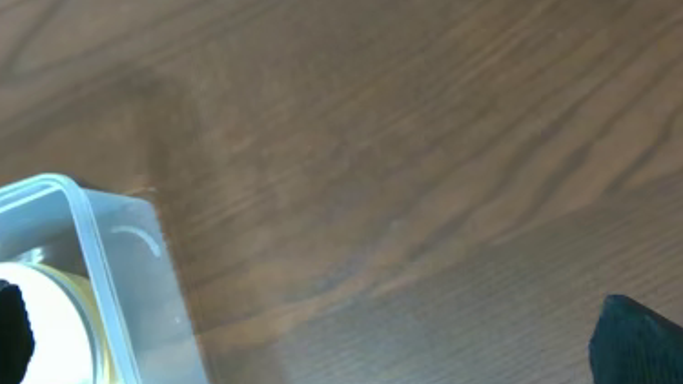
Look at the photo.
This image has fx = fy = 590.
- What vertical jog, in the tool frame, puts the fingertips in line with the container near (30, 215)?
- down 4.4 inches
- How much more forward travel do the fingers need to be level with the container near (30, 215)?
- 8.0 inches
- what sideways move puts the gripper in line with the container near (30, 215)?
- left 6.0 inches
